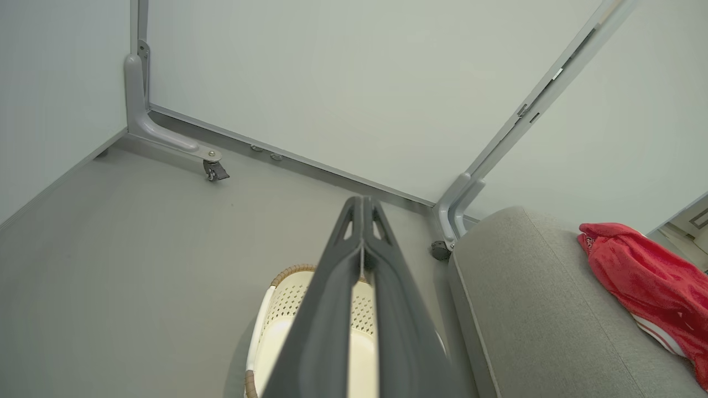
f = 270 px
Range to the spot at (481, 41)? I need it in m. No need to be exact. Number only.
0.66

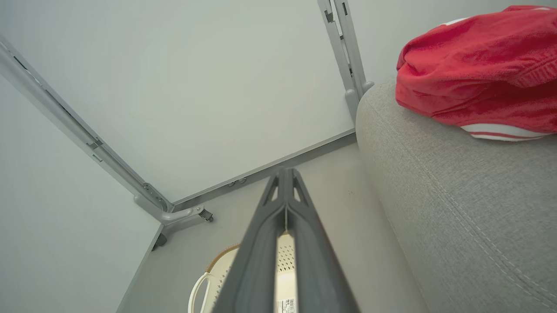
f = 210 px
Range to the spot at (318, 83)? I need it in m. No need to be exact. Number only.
0.76

